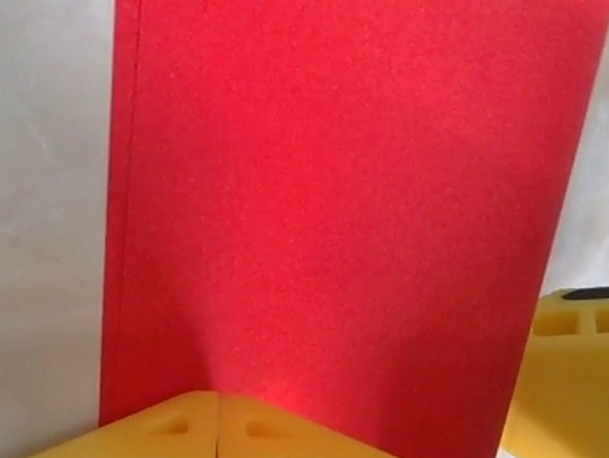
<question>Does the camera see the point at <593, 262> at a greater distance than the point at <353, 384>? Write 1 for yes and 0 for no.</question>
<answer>1</answer>
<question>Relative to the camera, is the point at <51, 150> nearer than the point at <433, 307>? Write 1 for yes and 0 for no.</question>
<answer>1</answer>
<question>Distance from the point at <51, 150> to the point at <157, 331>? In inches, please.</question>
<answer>Approximately 1.1 in.</answer>
